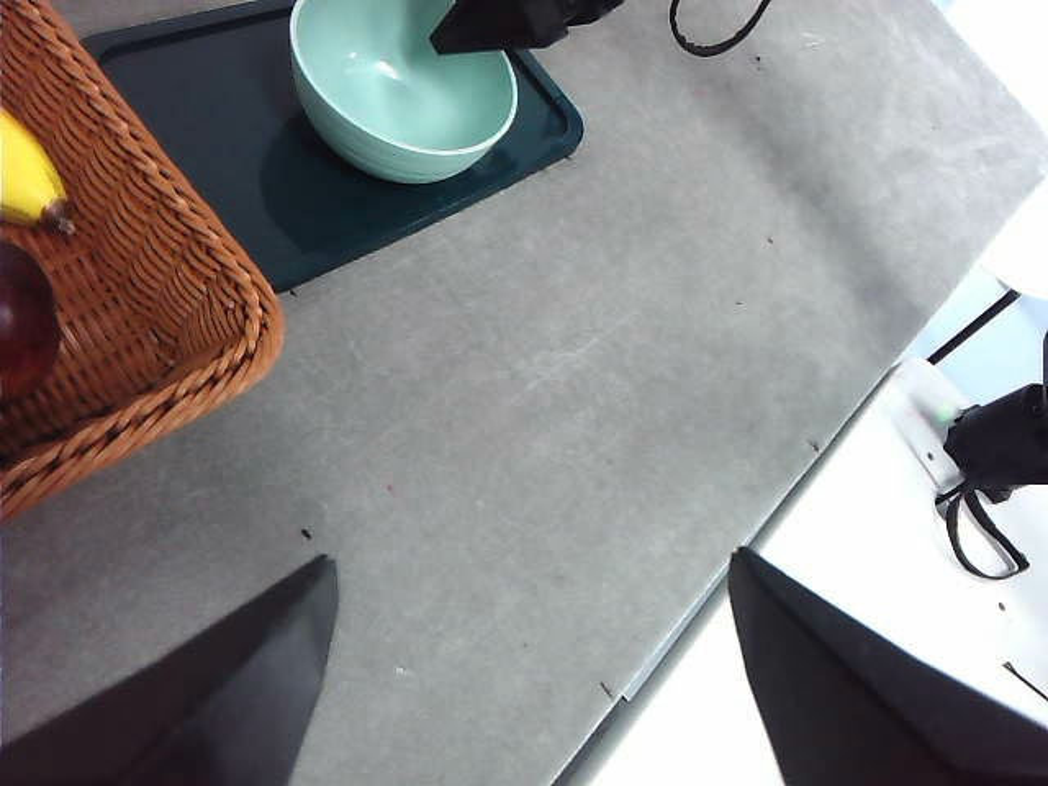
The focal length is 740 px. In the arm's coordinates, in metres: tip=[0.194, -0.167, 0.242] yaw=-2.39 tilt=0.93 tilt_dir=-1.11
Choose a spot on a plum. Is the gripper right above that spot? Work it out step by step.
Plum: at (25, 321)
Where the gripper would land: (344, 727)
Error right in the image: about -0.138 m
Error up in the image: about 0.121 m
Image right, in the arm's axes = (cos(yaw), sin(yaw)) = (cos(-2.39), sin(-2.39)) = (-0.731, -0.683)
Image up, in the arm's axes = (-sin(yaw), cos(yaw)) = (0.683, -0.731)
Move = error right * image right + error up * image up = -0.138 * (-0.731, -0.683) + 0.121 * (0.683, -0.731) = (0.184, 0.006) m
Target = tip + move = (0.194, -0.167) + (0.184, 0.006) = (0.378, -0.161) m
Distance to move = sqrt(0.184^2 + 0.006^2) = 0.184 m
Lined up (within 0.02 m)? 0.184 >= 0.02, so no
